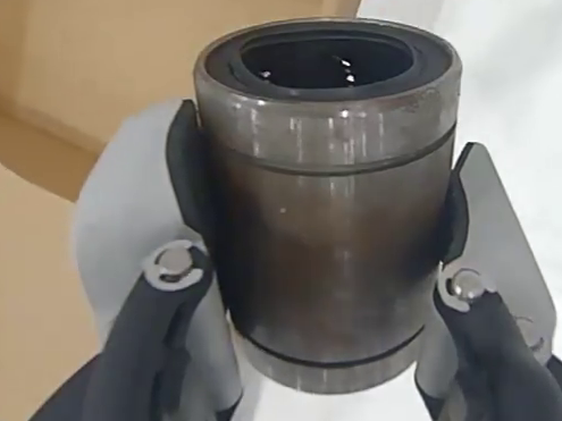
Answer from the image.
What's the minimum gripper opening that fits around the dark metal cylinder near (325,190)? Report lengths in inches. 1.8 in.
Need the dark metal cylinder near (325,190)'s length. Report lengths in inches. 3.1 in.
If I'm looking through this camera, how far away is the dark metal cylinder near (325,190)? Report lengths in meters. 0.092 m.
